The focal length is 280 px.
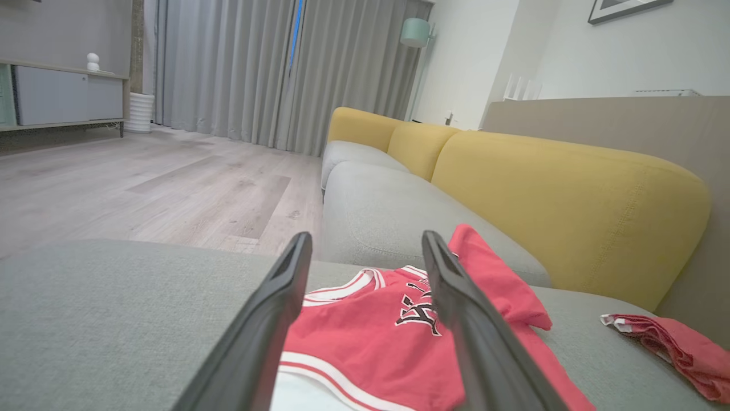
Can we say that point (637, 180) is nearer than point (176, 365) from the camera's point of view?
No

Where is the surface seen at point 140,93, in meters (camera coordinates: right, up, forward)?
(-2.133, 1.184, 2.557)

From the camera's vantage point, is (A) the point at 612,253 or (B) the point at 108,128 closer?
(A) the point at 612,253

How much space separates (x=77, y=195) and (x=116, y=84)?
1.46 meters

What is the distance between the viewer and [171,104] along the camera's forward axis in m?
3.18

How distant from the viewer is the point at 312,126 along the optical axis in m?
3.51

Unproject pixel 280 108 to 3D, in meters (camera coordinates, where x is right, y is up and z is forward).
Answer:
(-1.024, 1.341, 3.385)

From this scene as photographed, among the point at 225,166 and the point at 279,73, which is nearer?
the point at 225,166

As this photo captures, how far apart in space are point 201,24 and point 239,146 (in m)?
1.41

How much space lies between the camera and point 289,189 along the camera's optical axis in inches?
78.25

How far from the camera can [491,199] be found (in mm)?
1096

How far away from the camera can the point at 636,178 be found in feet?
2.06

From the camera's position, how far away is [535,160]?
3.020 feet

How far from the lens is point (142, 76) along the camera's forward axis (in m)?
2.54

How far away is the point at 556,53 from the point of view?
1.63m

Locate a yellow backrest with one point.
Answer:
(558, 199)

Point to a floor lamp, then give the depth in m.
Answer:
(415,31), 2.804 m

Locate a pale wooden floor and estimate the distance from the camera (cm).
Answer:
[142, 188], 142.8 cm

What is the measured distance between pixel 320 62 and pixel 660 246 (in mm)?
3498

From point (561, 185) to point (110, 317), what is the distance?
0.99 meters
